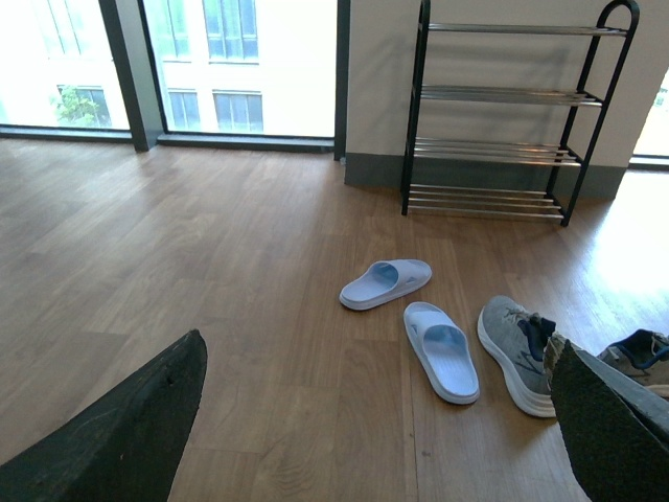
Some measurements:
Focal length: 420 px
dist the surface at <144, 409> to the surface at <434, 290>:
36 inches
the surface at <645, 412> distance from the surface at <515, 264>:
41 inches
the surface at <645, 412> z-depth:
3 inches
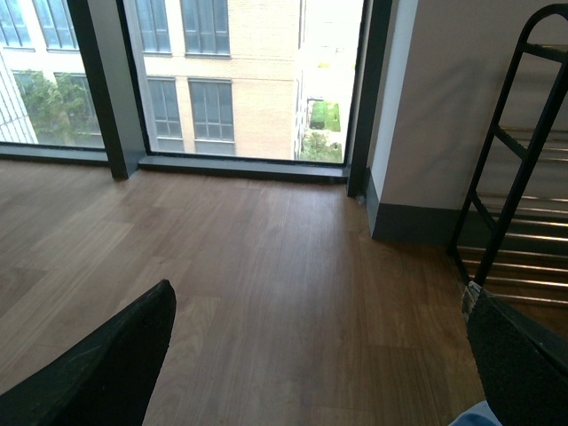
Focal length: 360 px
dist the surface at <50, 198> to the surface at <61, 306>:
24 inches
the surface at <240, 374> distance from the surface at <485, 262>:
22 inches
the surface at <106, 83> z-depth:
47 inches
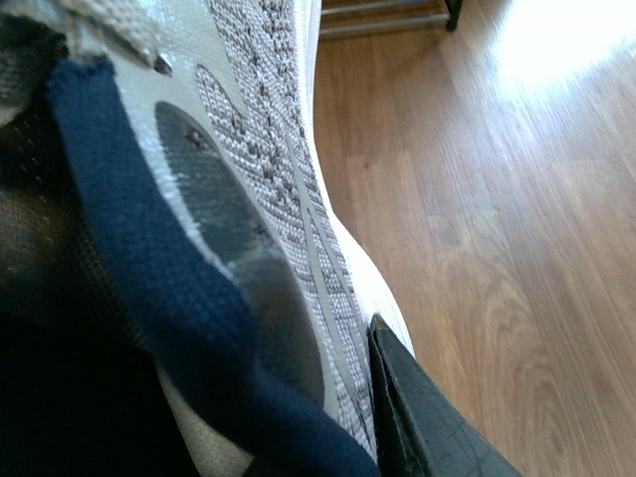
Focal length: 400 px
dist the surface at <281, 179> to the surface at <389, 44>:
32 inches
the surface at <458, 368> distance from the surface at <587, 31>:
28 inches
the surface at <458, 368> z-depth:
19 inches
